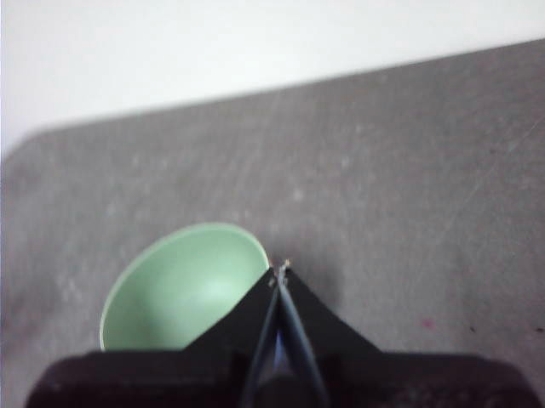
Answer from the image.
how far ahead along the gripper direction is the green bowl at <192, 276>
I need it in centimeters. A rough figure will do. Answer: Roughly 22 cm.
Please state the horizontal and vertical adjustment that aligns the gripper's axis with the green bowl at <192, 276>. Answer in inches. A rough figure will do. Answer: The gripper should go 3 in left and 5 in down.
